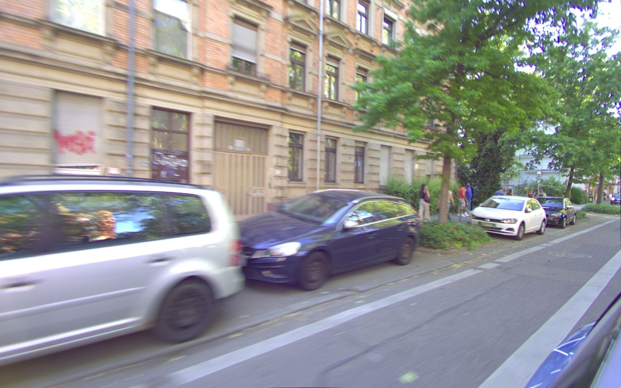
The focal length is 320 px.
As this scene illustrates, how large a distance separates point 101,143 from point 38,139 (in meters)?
1.37

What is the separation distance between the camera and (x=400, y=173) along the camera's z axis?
17.8m

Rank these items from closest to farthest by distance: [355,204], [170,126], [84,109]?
[355,204]
[84,109]
[170,126]

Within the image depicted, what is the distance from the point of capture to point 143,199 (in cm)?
314

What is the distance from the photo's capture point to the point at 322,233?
5264 mm

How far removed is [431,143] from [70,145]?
35.0 feet

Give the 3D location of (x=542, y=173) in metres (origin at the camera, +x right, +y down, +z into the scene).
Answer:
(32.03, -2.14, 43.48)

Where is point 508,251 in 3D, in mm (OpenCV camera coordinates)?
(5452, 1578, 8657)

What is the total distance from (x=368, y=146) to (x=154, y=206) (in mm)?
13744

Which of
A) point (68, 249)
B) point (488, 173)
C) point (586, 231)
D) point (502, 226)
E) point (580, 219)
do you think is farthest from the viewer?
point (488, 173)

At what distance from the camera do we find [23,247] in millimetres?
3691

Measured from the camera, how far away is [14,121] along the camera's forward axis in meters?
7.51

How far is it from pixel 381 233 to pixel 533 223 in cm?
876

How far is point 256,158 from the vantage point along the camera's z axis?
12.2m

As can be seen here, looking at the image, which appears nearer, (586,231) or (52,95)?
(52,95)

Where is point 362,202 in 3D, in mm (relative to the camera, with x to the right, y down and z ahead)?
(1052, 228, 6033)

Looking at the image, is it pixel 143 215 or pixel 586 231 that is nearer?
pixel 143 215

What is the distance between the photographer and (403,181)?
16.3 metres

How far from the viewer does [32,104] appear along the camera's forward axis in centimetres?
772

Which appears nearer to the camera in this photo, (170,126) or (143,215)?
(143,215)

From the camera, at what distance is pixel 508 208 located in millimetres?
11410

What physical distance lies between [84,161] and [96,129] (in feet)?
2.98

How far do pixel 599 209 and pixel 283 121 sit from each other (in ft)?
95.8
